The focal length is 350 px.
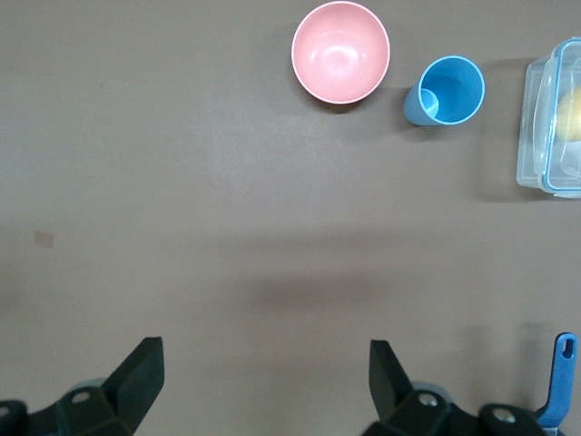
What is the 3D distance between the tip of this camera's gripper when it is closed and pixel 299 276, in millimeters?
408

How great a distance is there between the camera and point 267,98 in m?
0.538

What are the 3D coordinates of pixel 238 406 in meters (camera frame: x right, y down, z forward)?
(-0.093, 0.320, 0.597)

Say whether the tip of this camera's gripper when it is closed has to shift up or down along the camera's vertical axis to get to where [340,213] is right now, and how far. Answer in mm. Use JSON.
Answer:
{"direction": "up", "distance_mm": 70}

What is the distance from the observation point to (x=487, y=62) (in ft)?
1.744

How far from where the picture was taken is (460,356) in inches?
23.06

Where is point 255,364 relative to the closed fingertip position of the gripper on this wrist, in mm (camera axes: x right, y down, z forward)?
(-52, 184, 424)

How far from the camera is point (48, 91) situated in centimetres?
53.8

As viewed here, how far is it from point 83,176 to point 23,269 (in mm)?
187

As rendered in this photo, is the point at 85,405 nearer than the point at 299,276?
Yes

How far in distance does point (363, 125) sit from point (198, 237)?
31.4cm

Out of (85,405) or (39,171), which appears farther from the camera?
(39,171)

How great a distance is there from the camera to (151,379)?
0.451 ft

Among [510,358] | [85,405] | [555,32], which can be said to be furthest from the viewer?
[510,358]

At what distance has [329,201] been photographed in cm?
55.6

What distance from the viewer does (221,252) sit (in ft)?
1.856

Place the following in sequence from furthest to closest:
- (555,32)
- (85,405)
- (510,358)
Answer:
1. (510,358)
2. (555,32)
3. (85,405)

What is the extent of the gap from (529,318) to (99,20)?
32.69 inches

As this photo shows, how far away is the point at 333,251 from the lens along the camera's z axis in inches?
22.25

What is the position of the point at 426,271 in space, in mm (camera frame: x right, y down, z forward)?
(217, 84, 569)

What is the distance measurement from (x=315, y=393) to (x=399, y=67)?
1.790ft

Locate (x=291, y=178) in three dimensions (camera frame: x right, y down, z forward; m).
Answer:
(-0.002, -0.064, 0.552)

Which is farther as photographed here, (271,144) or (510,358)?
(510,358)

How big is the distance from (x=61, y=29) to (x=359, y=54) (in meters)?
0.451

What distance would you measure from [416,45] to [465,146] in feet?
0.563

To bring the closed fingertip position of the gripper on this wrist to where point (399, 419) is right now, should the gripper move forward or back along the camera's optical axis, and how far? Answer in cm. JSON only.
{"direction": "back", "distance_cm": 6.9}

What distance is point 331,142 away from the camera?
54.6 cm
